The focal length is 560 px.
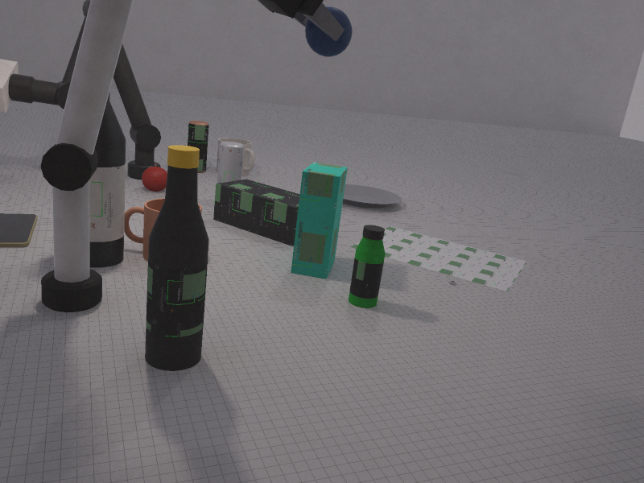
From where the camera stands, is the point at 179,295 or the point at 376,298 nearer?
the point at 179,295

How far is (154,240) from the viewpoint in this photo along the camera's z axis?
22.01 inches

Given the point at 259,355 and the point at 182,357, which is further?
the point at 259,355

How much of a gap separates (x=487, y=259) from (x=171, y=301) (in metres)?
0.720

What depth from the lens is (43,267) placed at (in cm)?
80.6

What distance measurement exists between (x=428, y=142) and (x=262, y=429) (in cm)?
254.4

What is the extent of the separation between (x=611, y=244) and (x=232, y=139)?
1.025m

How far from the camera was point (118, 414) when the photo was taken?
0.515 m

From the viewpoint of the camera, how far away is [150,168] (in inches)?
49.83

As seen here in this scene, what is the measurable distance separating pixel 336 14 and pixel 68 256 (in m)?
0.430

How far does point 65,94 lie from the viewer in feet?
3.838

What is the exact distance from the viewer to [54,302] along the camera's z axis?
681 millimetres

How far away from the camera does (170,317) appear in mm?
575

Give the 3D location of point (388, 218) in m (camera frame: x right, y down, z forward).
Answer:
(0.155, -0.054, 1.319)

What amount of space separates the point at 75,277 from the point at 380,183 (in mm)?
1142

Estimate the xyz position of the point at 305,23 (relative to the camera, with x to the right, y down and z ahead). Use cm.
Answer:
(-2.0, -26.8, 69.5)

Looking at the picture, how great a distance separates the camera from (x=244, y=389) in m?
0.579

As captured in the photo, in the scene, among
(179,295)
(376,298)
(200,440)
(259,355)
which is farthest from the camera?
(376,298)

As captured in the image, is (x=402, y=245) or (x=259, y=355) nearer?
(x=259, y=355)

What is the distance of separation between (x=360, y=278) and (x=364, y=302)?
0.035m

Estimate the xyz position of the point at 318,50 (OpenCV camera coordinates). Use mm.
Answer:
(-4, -229, 676)

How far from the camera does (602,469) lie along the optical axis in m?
0.527

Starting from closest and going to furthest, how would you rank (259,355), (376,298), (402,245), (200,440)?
(200,440), (259,355), (376,298), (402,245)
